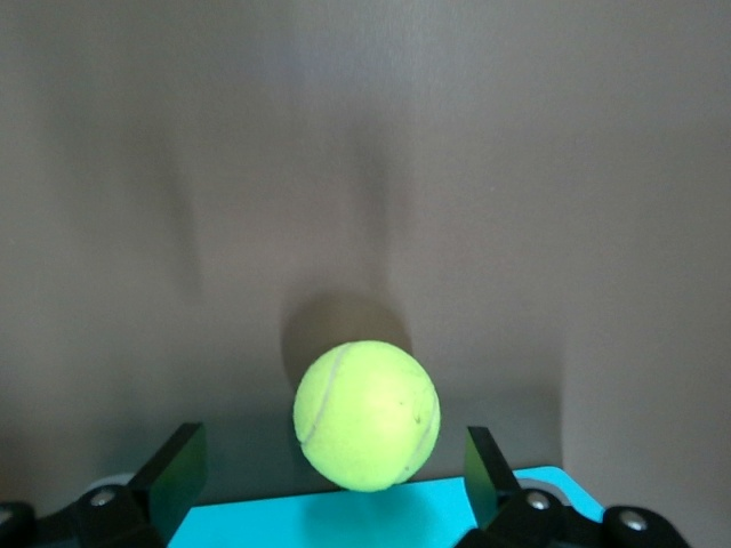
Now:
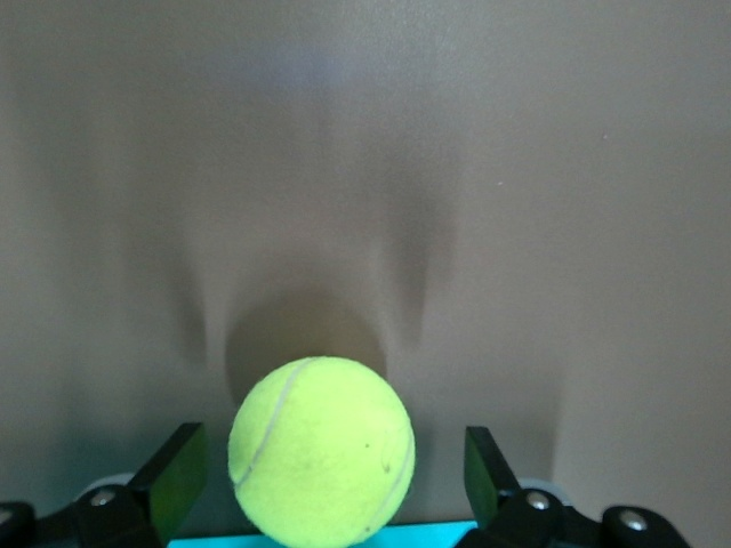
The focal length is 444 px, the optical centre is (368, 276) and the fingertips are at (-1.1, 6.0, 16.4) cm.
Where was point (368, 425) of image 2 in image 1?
[400, 388]
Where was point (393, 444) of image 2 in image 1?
[421, 402]
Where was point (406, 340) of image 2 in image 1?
[426, 323]
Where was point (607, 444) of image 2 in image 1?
[606, 402]
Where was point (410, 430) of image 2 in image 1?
[434, 392]
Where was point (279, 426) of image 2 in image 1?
[333, 394]
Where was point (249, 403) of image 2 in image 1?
[307, 379]
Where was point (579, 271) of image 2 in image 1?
[567, 258]
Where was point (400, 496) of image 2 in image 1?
[431, 442]
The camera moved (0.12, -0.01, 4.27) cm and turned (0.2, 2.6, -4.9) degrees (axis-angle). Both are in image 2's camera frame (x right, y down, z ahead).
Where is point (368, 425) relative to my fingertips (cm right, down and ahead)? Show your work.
In image 1: (400, 388)
Lens distortion: small
Without the rotation = (400, 388) rotated by (-0.2, -2.6, 4.9) degrees = (370, 391)
Shift in y = 391 - 425 = -34 px
Pixels from centre = 391 - 276 = 115 px
Depth = (focal length · move down - pixels from centre · move ahead) / shift = (444 · (-0.01) - 115 · 4.27) / (-34) = (-4.44 - 491.05) / (-34) = -495.49 / (-34) = 14.6 cm
Right of the camera = (x - centre x) · depth / focal length = (368 - 368) · 14.6 / 444 = 0.0 cm
Down from the camera = (y - centre y) · depth / focal length = (425 - 276) · 14.6 / 444 = 4.9 cm
Offset = (right, down, depth) - fingertips = (0.0, 4.9, 14.6) - (-1.1, 6.0, 16.4) = (1.1, -1.1, -1.8) cm
Is that point where the fingertips would close? maybe
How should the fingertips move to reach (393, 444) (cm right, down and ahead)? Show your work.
In image 1: (421, 402)
Lens distortion: small
Without the rotation = (421, 402) rotated by (-0.2, -2.6, 4.9) degrees = (390, 406)
Shift in y = 406 - 444 = -38 px
Pixels from centre = 406 - 276 = 130 px
Depth = (focal length · move down - pixels from centre · move ahead) / shift = (444 · (-0.01) - 130 · 4.27) / (-38) = (-4.44 - 555.1) / (-38) = -559.54 / (-38) = 14.7 cm
Right of the camera = (x - centre x) · depth / focal length = (393 - 368) · 14.7 / 444 = 0.8 cm
Down from the camera = (y - centre y) · depth / focal length = (444 - 276) · 14.7 / 444 = 5.6 cm
Offset = (right, down, depth) - fingertips = (0.8, 5.6, 14.7) - (-1.1, 6.0, 16.4) = (1.9, -0.4, -1.7) cm
Is that point where the fingertips would close? yes
